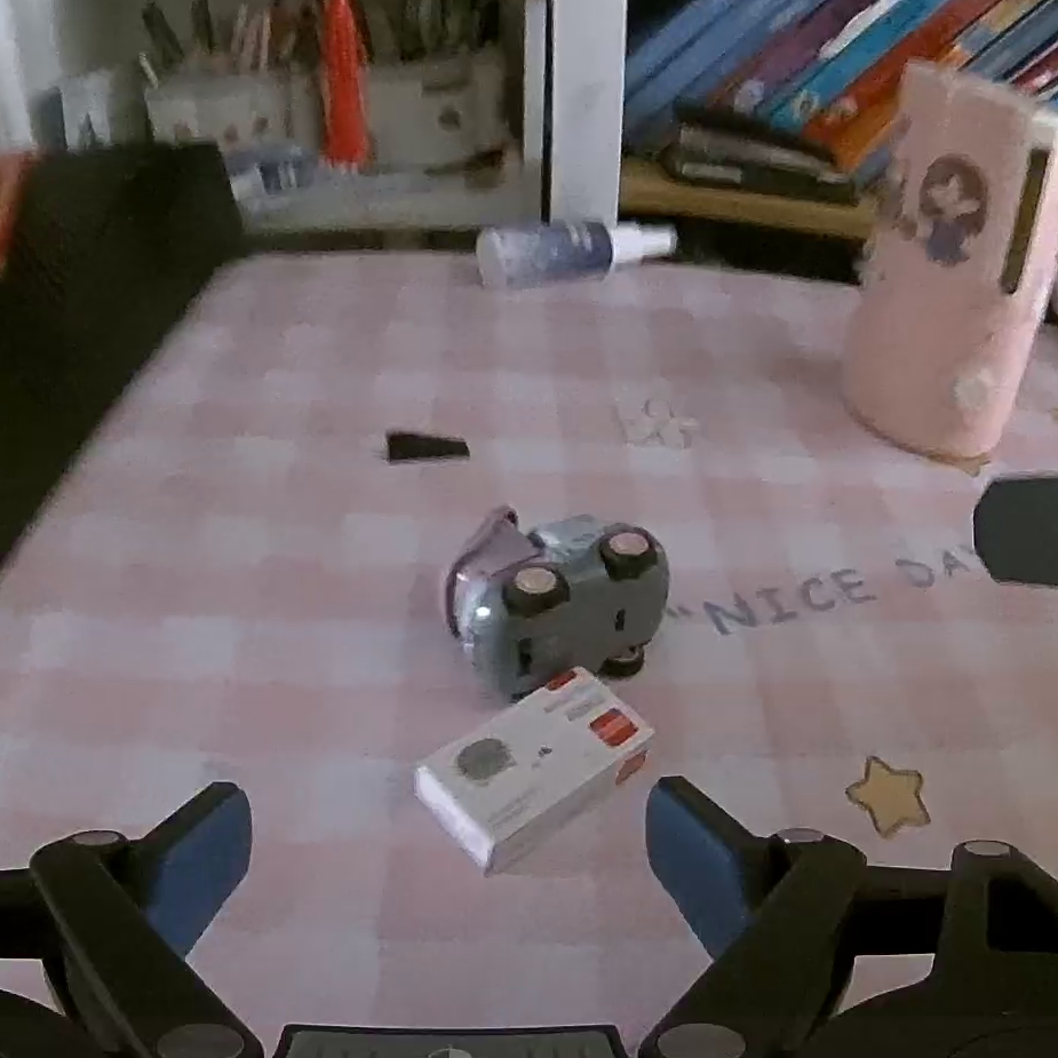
- the cardboard box at pixel x=517, y=778 longest visible dimension: 5.7 cm
- the cardboard box at pixel x=517, y=778 width across: 3.3 cm
- point-to-point distance the cardboard box at pixel x=517, y=778–the pink cylinder at pixel x=975, y=199: 27.3 cm
- range to the pink cylinder at pixel x=975, y=199: 25.8 cm
